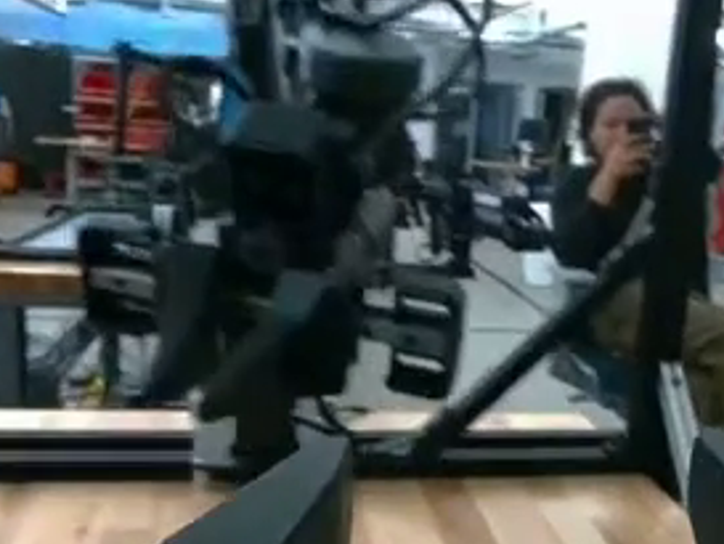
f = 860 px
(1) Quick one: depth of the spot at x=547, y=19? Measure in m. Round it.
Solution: 5.2
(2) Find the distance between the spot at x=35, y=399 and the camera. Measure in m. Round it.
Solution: 2.0
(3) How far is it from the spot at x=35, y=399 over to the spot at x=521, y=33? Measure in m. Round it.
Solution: 4.1
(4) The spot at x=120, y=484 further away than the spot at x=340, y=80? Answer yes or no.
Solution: Yes.
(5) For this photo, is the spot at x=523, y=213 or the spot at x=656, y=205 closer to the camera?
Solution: spot at x=656, y=205
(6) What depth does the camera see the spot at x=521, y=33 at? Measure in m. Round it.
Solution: 5.2
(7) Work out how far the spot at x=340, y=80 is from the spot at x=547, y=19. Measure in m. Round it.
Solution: 5.1
